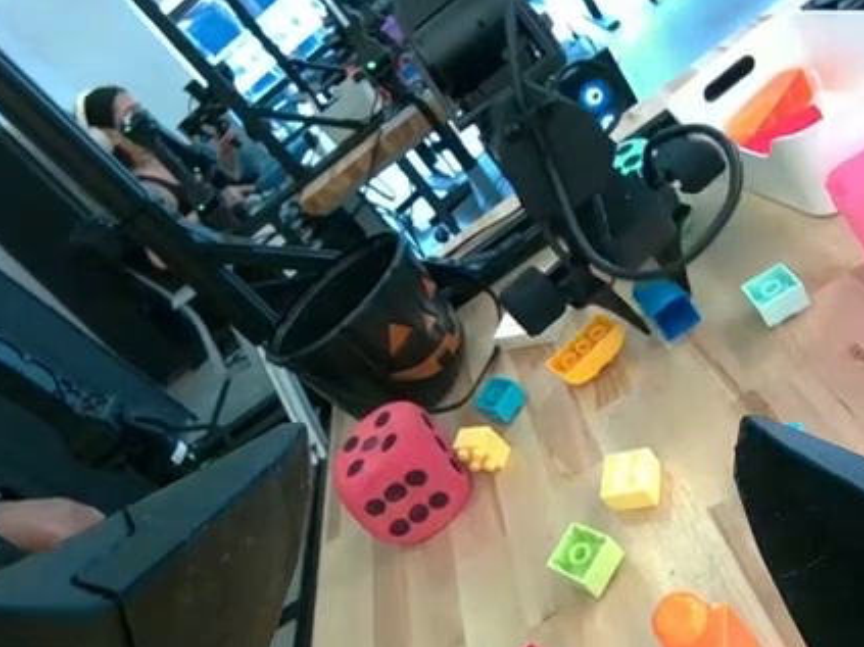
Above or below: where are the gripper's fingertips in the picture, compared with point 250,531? above
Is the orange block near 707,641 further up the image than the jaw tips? no
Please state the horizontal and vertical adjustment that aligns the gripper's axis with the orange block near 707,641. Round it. 9 centimetres right / 17 centimetres down
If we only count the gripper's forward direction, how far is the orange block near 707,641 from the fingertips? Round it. 14 centimetres
